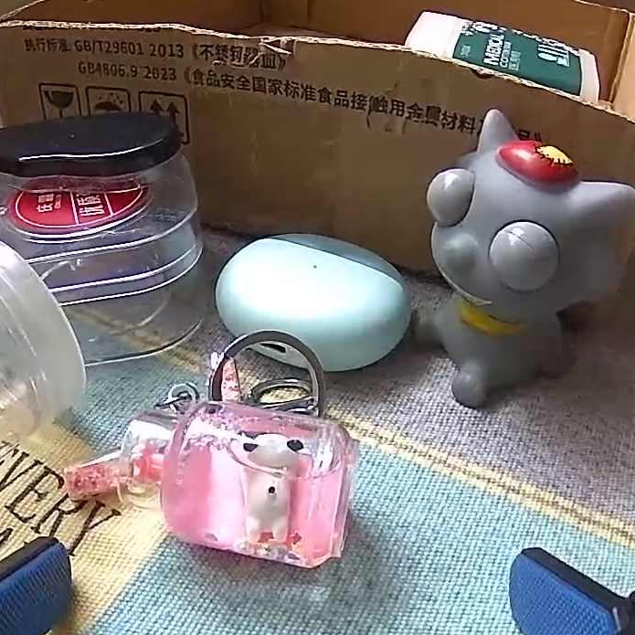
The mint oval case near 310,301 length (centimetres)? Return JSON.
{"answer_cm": 6.0}
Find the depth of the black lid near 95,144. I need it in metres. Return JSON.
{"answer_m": 0.197}
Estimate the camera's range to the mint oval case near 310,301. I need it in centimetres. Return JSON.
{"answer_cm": 19.3}
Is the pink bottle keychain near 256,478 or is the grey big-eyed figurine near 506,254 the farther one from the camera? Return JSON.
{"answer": "grey big-eyed figurine"}
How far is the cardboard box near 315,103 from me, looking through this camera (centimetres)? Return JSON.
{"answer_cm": 20.3}
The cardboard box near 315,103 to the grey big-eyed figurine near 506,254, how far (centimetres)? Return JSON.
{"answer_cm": 8.5}
